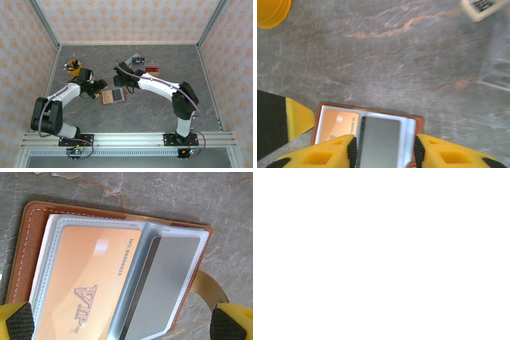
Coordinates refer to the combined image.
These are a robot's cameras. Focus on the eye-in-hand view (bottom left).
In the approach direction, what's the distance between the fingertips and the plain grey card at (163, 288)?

about 0.079 meters

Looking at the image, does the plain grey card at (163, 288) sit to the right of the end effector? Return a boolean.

true

